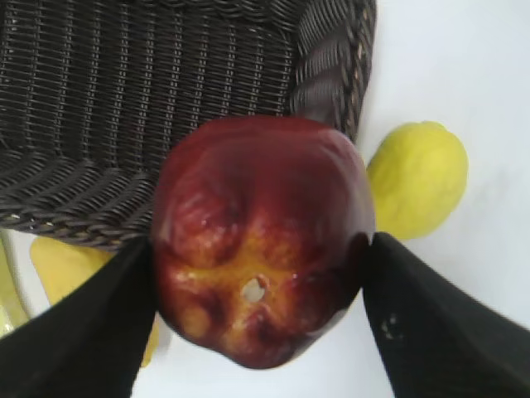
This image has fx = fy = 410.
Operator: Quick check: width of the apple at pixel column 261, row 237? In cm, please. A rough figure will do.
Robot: 6 centimetres
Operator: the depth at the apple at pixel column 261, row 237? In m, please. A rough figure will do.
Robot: 0.09 metres
